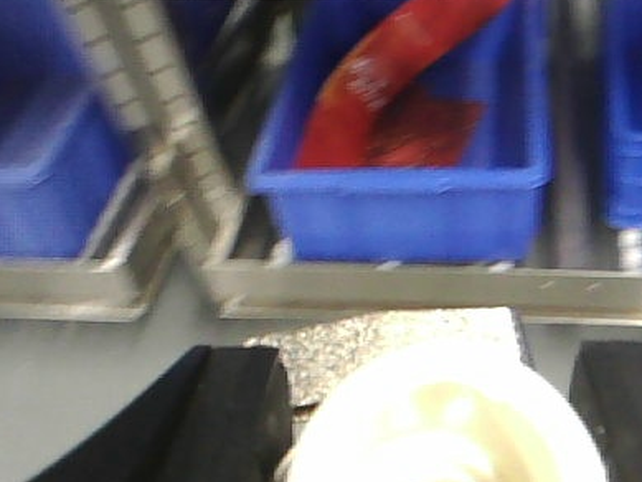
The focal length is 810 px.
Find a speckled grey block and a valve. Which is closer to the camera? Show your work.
Speckled grey block: pixel (387, 335), depth ≈ 11.7 cm
Valve: pixel (444, 474), depth ≈ 8.7 cm
Compare the depths: 8.7 < 11.7
Closer: valve
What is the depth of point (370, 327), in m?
0.12
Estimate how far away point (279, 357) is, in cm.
11.3
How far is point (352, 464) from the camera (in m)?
0.10
